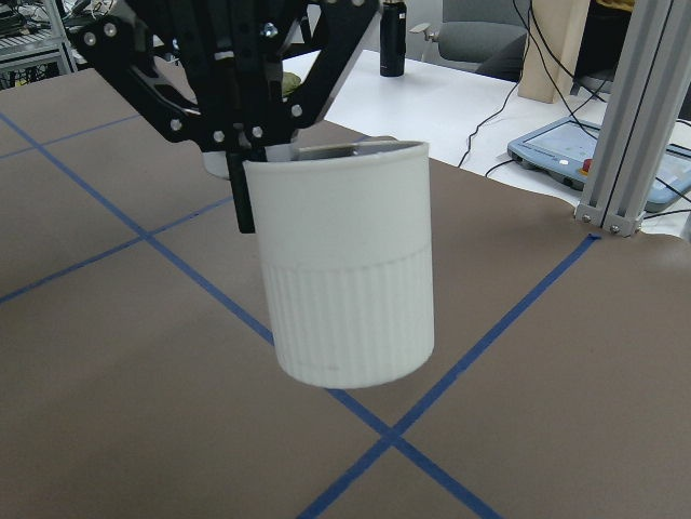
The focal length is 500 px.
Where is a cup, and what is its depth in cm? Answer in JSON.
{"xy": [341, 211], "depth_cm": 21.0}
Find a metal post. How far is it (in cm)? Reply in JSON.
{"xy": [653, 70], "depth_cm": 47.1}
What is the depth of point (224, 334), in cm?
47.3
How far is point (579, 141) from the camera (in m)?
0.959
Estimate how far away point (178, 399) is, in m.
0.413
